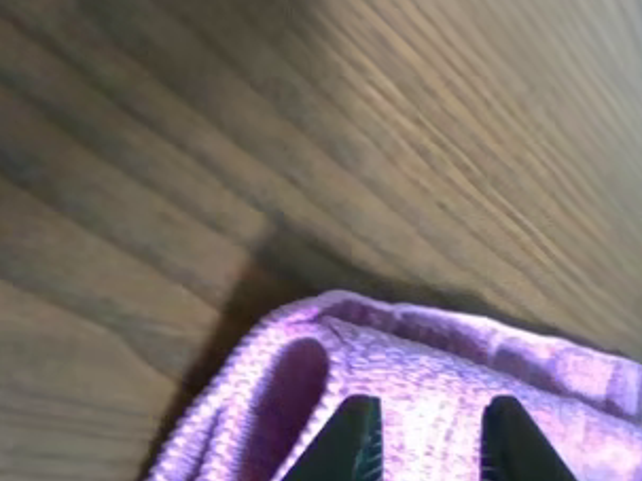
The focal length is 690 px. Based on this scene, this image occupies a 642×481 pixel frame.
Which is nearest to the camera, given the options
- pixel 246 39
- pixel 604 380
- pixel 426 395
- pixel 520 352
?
pixel 246 39

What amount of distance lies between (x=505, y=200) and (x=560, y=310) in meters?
0.073

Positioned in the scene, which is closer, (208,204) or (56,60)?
(56,60)

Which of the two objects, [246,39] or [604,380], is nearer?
[246,39]

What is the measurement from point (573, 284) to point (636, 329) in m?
0.087

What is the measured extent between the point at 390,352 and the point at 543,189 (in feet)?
0.394

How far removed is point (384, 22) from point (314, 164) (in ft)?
0.146

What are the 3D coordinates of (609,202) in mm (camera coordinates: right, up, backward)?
(132, 17, -298)

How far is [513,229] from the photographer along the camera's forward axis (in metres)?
0.249

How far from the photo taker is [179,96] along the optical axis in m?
0.149

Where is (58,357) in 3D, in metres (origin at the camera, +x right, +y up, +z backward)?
(-0.050, -0.022, -0.145)

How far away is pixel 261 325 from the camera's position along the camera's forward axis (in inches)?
6.59

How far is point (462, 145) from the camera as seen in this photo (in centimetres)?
21.8

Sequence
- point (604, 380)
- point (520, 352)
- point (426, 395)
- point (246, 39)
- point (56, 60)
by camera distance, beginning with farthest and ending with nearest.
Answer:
point (604, 380) → point (520, 352) → point (426, 395) → point (246, 39) → point (56, 60)

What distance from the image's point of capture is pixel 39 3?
0.420 feet

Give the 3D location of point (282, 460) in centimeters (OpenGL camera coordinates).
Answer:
(-0.8, -5.3, -17.4)

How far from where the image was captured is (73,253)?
0.467 ft

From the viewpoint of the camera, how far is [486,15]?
8.40 inches

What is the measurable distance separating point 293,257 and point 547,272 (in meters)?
0.134

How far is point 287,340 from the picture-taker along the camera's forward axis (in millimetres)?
161

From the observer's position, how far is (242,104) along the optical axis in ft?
0.525

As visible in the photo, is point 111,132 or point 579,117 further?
point 579,117

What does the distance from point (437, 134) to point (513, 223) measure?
0.059 meters
